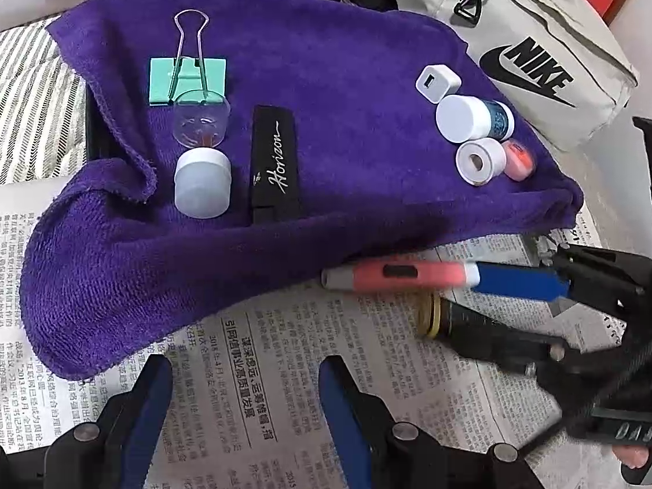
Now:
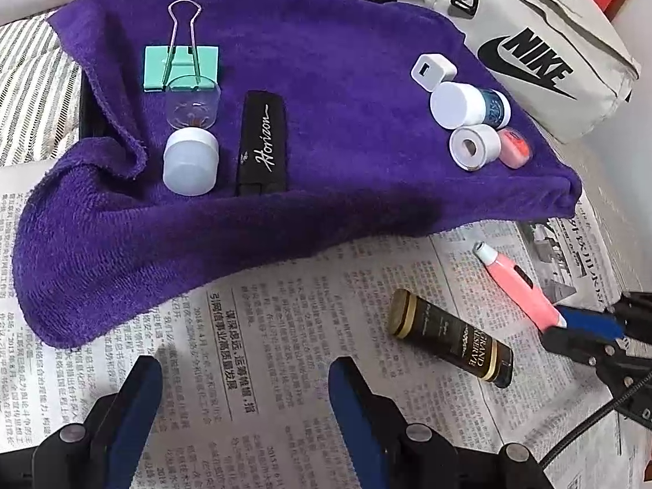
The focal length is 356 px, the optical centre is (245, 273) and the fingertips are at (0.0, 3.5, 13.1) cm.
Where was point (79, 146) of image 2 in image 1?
[88, 169]
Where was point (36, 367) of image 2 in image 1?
[48, 399]
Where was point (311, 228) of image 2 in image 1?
[325, 252]
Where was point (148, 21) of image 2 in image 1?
[151, 28]
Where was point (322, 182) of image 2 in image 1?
[333, 201]
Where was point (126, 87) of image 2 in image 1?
[131, 101]
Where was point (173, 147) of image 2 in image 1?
[184, 169]
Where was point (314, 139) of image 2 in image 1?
[323, 154]
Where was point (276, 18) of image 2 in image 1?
[282, 28]
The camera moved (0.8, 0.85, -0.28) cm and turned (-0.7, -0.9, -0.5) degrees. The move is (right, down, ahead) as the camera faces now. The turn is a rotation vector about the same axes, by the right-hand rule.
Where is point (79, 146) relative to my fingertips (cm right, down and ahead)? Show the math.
Match in image 1: (88, 169)
Lens distortion: too large to triangulate
Depth by eye: about 11.1 cm
Right of the camera: about -5.9 cm
Down from the camera: about -4.5 cm
Offset = (right, down, depth) - fingertips = (-5.9, -4.5, 11.1) - (0.0, 3.5, 13.1) = (-5.9, -8.0, -2.0) cm
Is that point where the fingertips would close? no
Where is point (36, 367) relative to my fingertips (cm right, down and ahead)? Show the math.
Match in image 1: (48, 399)
Lens distortion: too large to triangulate
Depth by eye: about 11.4 cm
Right of the camera: about -7.9 cm
Down from the camera: about 3.6 cm
Offset = (right, down, depth) - fingertips = (-7.9, 3.6, 11.4) - (0.0, 3.5, 13.1) = (-7.9, 0.1, -1.7) cm
Is that point where the fingertips would close? no
